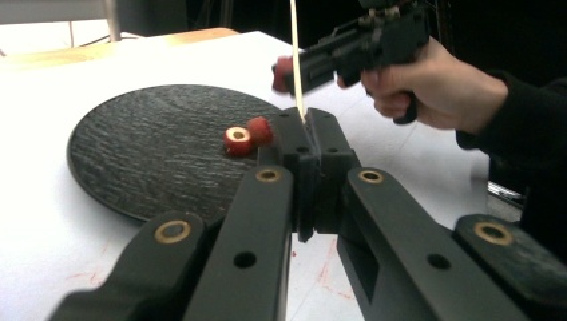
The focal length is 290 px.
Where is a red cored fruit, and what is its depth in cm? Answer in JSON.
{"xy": [238, 145], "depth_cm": 27.1}
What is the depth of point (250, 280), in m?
0.05
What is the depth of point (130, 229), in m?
0.20
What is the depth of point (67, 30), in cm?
165.4
